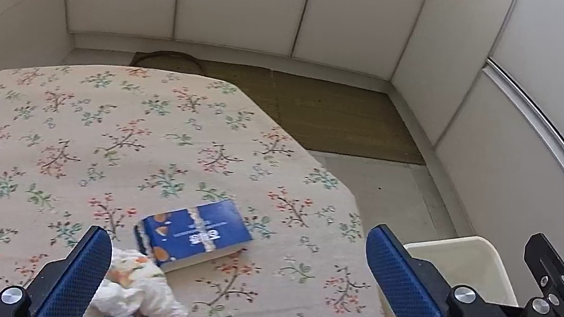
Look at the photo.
[request] Using clock directions with 12 straight ahead, is the crumpled white tissue nearer 9 o'clock or 3 o'clock for someone behind the camera facing the same way?
[reply] 9 o'clock.
[request] Going by the picture, should the flat blue box located at (192,233) be shifted left or right to make it more off-centre?
[reply] Left.
